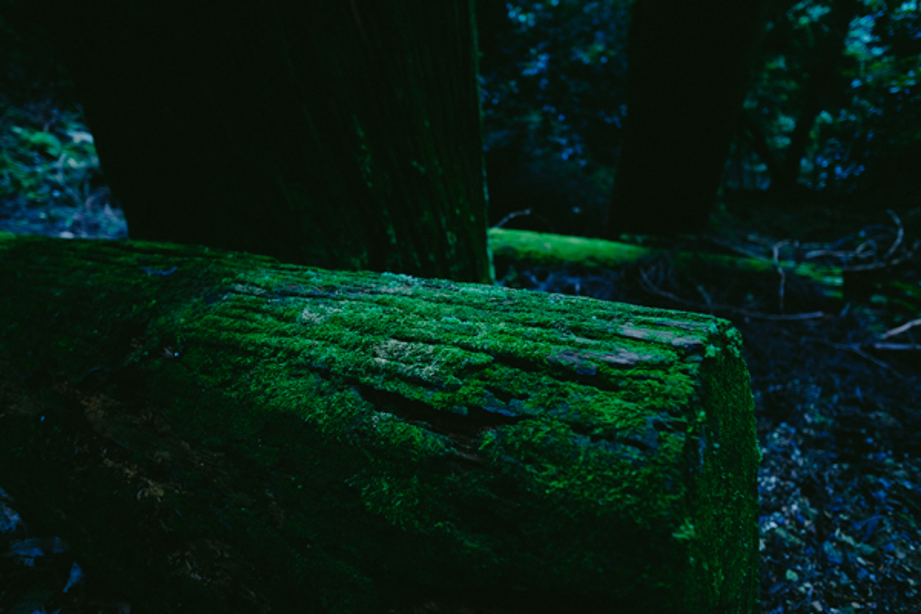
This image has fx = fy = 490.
<question>Looking at this photo, what's the depth of the mossy log seen at (631,254), in cm? Format: JSON</question>
<answer>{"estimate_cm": 248}</answer>
